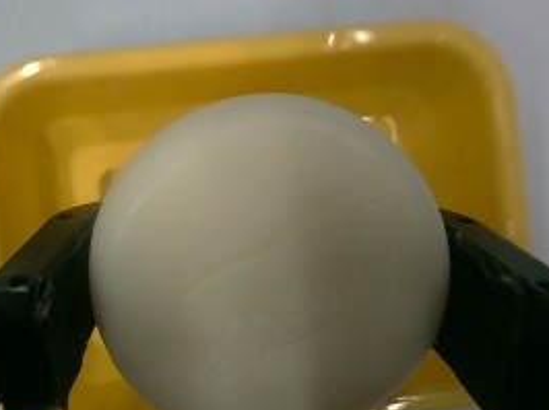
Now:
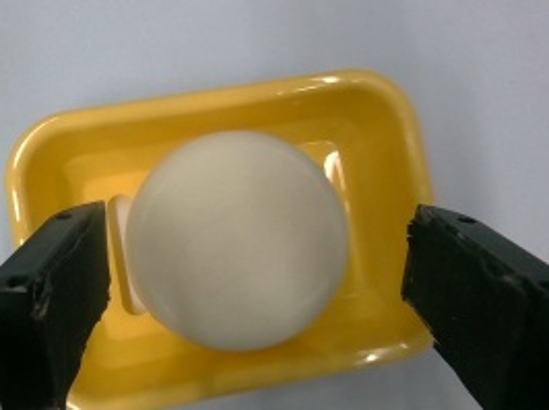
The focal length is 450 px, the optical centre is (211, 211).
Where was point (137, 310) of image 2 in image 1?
hidden
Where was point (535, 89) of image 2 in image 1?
out of view
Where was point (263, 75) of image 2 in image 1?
[305, 28]
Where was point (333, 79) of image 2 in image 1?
[405, 31]
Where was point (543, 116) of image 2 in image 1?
out of view
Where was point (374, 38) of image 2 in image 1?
out of view
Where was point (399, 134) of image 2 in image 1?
[486, 111]
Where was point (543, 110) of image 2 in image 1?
out of view
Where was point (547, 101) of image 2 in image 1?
out of view
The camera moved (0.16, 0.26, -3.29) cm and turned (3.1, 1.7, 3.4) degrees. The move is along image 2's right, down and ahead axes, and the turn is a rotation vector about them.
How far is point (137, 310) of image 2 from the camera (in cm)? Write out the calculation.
In image 1: hidden, so can't triangulate
Depth ≈ 15.8 cm
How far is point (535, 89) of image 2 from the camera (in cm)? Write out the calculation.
In image 1: out of view, so can't triangulate
Depth ≈ 18.6 cm
